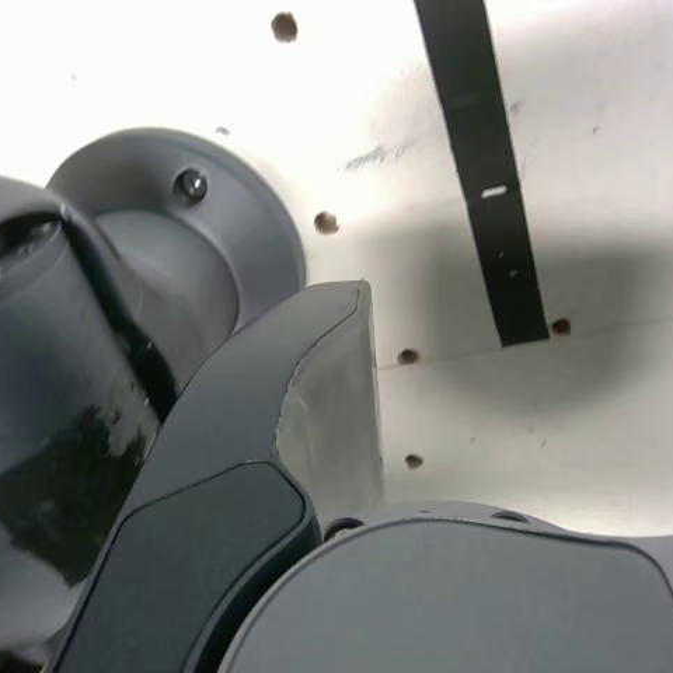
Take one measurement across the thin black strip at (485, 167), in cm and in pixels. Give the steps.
Real span ≈ 1.9 cm
Edges: (458, 174), (514, 161)
Span in pixels = √((514 - 458)² + (174 - 161)²) = 57 px
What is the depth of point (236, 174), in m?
0.193
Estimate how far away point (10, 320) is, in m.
0.111
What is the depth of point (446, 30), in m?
0.167
